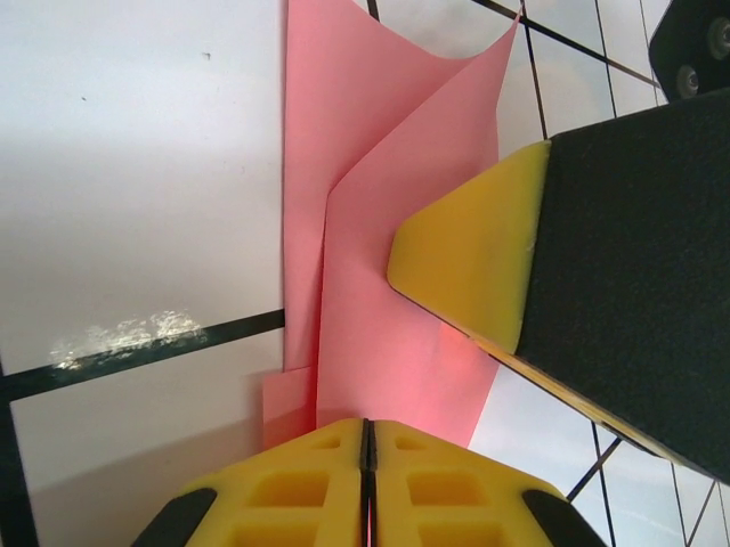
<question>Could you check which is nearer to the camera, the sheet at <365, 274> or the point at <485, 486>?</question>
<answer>the point at <485, 486></answer>
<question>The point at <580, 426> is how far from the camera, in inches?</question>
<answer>approx. 7.6 in</answer>
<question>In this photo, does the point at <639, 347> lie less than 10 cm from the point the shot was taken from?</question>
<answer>yes</answer>
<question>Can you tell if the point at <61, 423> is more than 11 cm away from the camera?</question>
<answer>no</answer>
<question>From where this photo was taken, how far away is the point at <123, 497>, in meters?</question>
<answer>approx. 0.076 m</answer>
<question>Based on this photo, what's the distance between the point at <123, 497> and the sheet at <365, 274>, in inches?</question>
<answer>approx. 2.7 in</answer>
